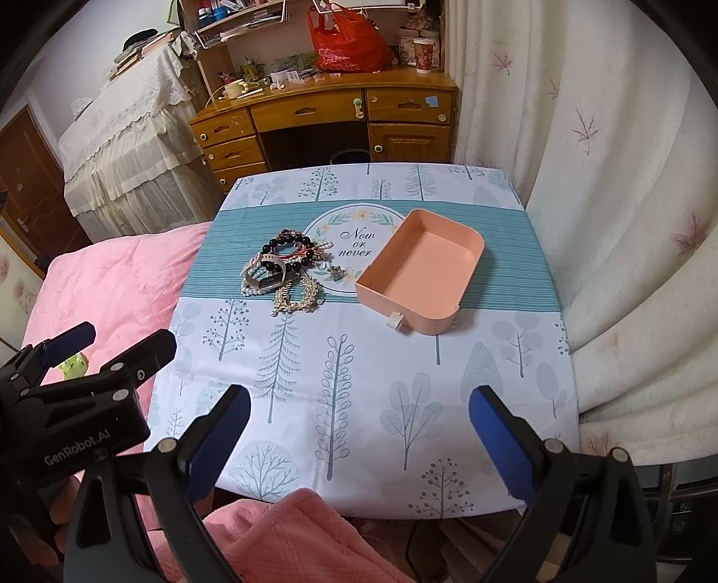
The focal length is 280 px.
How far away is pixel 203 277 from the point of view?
1.496 ft

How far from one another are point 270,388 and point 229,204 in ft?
1.467

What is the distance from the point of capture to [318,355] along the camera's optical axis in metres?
0.363

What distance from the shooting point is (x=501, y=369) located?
32.6cm

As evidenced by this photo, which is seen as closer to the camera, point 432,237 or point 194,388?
point 194,388

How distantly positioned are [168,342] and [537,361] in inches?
16.12

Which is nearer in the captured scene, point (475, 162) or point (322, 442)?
point (322, 442)

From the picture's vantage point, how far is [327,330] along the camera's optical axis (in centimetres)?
37.9

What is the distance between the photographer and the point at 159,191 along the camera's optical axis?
1.126m

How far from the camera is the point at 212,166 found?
112.4 cm

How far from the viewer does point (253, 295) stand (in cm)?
42.2

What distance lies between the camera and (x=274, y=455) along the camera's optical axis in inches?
11.93

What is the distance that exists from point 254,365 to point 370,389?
16.7 centimetres

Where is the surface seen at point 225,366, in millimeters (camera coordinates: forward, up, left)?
(368, -85, 200)

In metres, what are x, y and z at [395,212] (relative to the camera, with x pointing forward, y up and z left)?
(0.478, 0.177, -0.064)

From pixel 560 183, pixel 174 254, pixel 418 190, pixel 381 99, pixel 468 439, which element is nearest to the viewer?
pixel 468 439

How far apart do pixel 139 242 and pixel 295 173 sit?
69.1 centimetres
